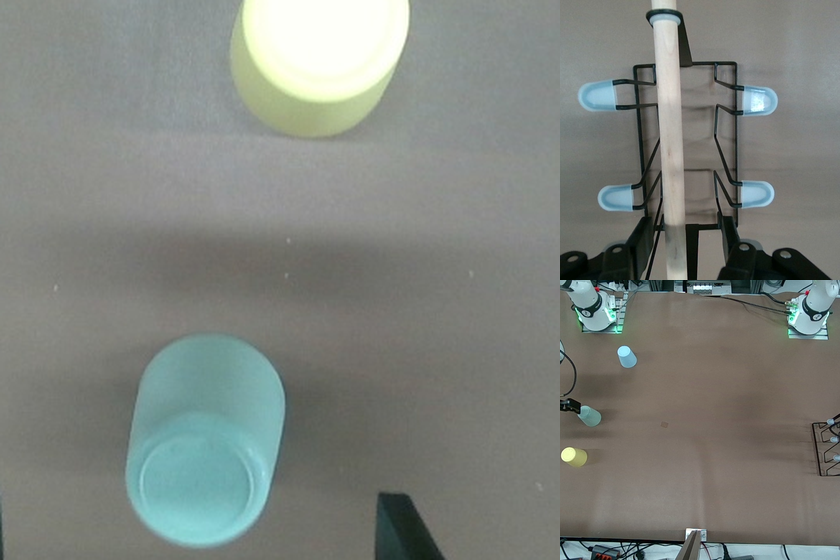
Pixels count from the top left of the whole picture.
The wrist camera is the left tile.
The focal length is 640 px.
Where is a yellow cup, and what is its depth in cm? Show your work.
Position in the image: (318, 30)
Endpoints: (240, 7), (399, 60)
Size in pixels = sqrt((399 - 240)**2 + (60 - 7)**2) = 168 px
Actual size ~ 5.7 cm
Distance = focal length * actual size / size in pixels = 640 * 5.7 / 168 = 21.7 cm
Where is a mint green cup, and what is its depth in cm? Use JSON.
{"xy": [201, 446], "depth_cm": 23.9}
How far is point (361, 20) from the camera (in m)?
0.211
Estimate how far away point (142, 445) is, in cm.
24.4
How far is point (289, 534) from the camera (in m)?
0.334
